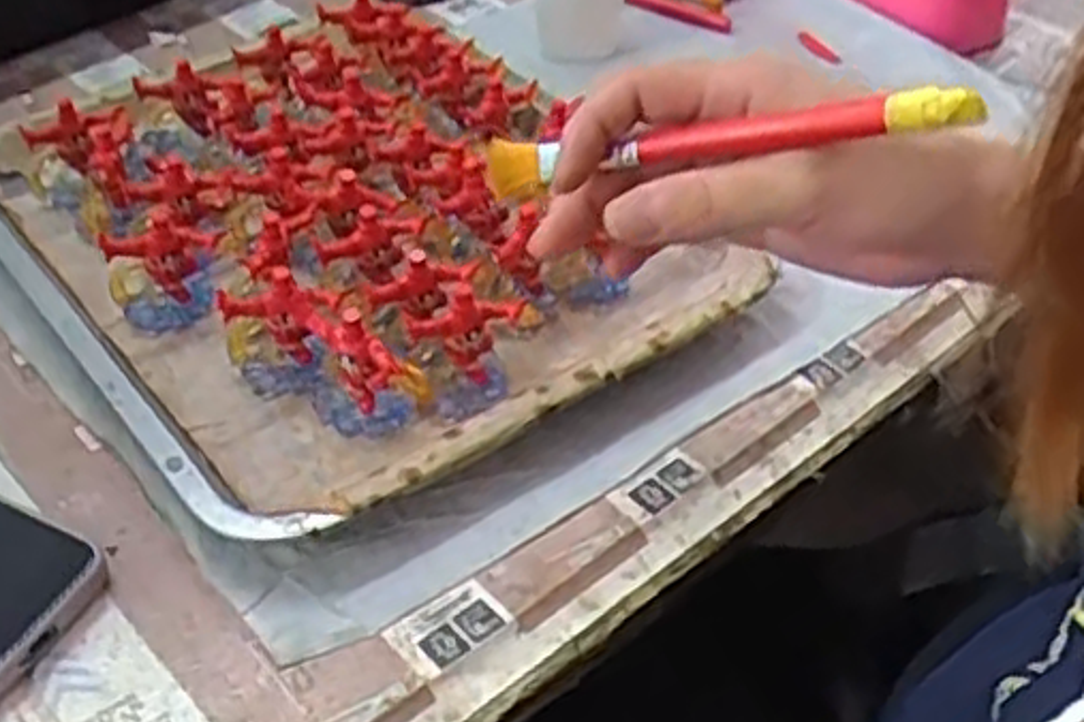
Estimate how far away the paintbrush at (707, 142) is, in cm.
33.3
